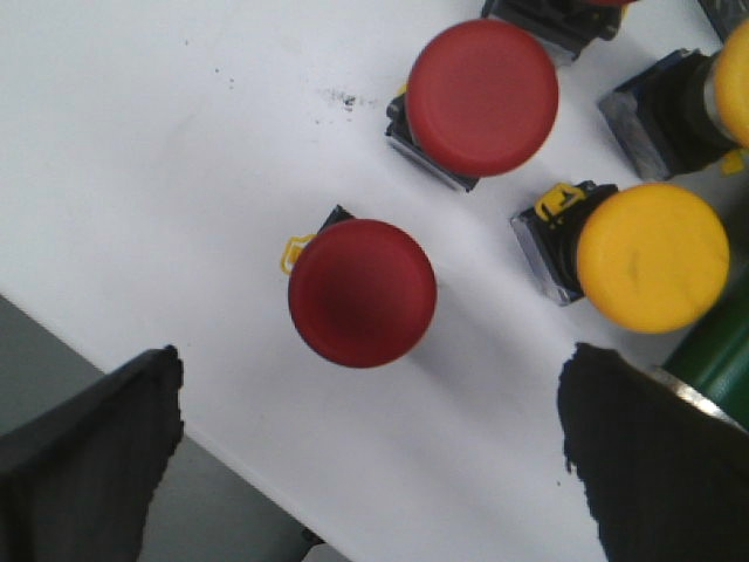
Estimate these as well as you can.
Input: As a shutter curtain closes across the frame starting from the left, which is hidden last, the yellow button near [650, 255] or the red button near [363, 293]?
Output: The yellow button.
Input: Of the red button near [363, 293] or the yellow button near [650, 255], which one would someone be wrong to call the one on the left in this photo?
Output: The yellow button.
